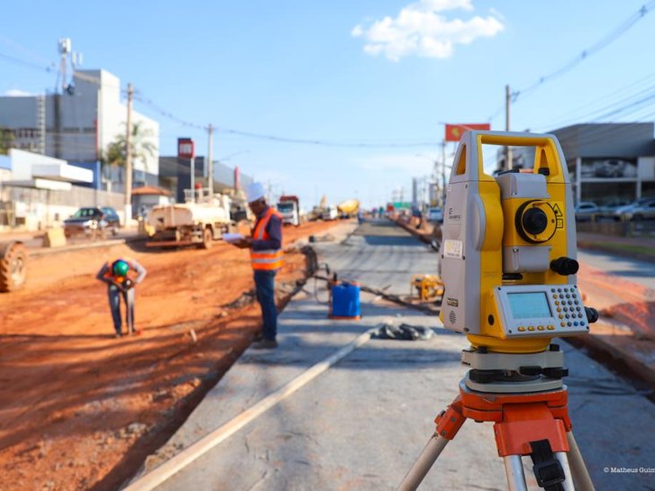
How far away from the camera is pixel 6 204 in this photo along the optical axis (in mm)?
32586

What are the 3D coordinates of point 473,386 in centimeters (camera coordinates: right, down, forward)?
(53, 52, 213)

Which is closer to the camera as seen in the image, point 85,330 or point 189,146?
point 85,330

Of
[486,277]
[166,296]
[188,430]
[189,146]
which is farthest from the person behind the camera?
[189,146]

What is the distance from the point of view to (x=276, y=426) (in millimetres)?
4218

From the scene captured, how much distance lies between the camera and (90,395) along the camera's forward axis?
594 centimetres

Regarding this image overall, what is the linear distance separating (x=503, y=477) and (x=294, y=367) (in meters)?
2.76

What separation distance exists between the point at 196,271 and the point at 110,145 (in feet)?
147

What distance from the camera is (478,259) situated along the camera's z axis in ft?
6.84

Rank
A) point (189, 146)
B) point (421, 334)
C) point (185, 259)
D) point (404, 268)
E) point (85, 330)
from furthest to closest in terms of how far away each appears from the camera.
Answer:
point (189, 146)
point (185, 259)
point (404, 268)
point (85, 330)
point (421, 334)

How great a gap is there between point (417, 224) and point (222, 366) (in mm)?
38785

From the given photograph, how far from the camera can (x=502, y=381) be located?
211 cm

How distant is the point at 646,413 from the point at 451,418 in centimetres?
317

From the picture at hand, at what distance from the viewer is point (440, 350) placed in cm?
647

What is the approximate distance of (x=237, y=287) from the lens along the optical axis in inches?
561

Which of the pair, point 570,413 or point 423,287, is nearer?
point 570,413

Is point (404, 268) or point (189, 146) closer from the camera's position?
point (404, 268)

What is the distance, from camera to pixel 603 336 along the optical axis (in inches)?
278

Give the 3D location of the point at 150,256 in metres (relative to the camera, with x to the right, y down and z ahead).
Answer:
(-6.99, 0.43, 22.87)

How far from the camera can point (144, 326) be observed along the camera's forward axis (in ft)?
32.2

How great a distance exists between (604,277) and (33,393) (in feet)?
41.5

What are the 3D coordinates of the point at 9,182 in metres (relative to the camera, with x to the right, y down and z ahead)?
(-15.10, -2.99, 27.34)

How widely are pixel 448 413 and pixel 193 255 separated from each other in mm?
20853
